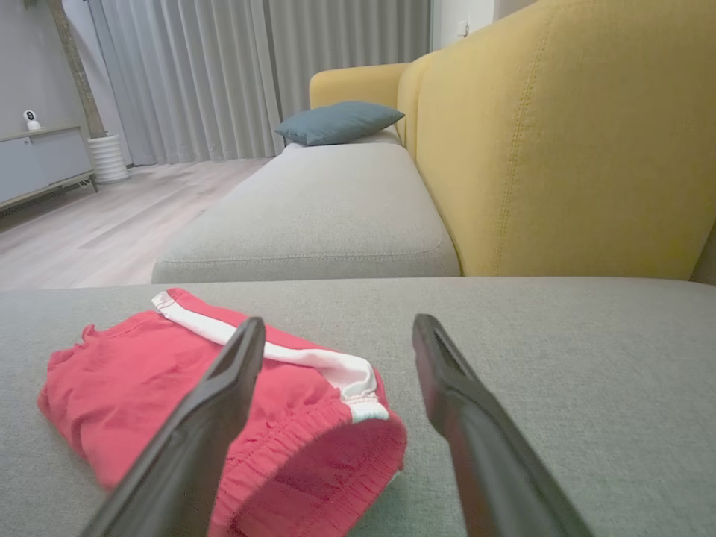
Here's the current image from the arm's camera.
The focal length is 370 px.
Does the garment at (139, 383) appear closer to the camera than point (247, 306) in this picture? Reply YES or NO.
YES.

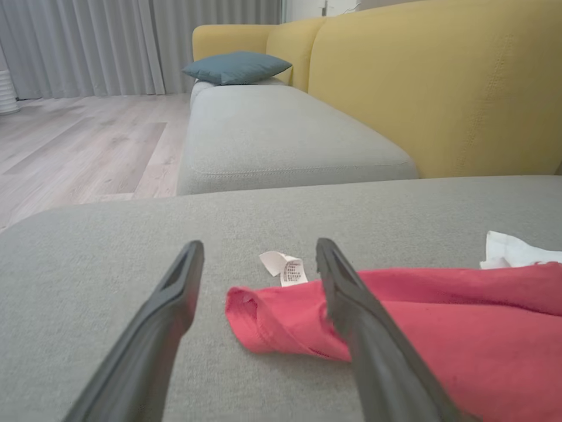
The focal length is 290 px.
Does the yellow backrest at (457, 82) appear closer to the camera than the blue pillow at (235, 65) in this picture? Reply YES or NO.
YES.

